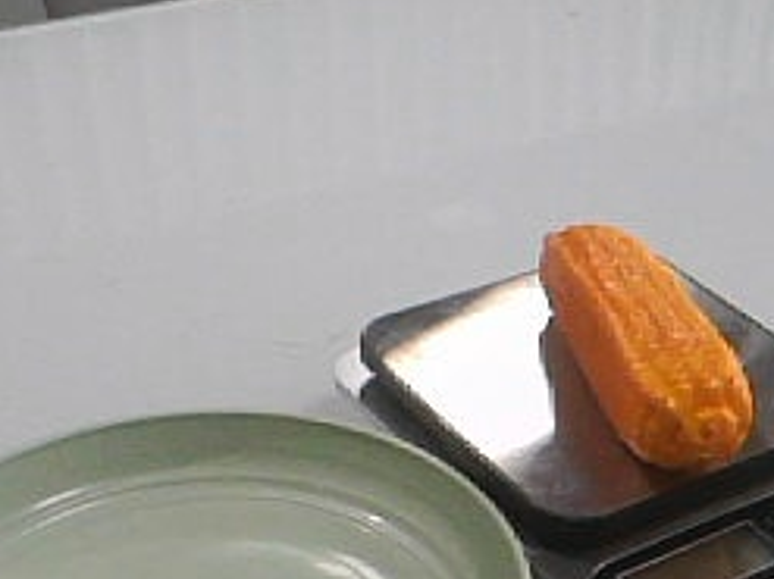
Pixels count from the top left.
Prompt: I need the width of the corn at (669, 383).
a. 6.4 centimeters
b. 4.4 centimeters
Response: b

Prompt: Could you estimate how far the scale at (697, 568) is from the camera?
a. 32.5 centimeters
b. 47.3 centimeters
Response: b

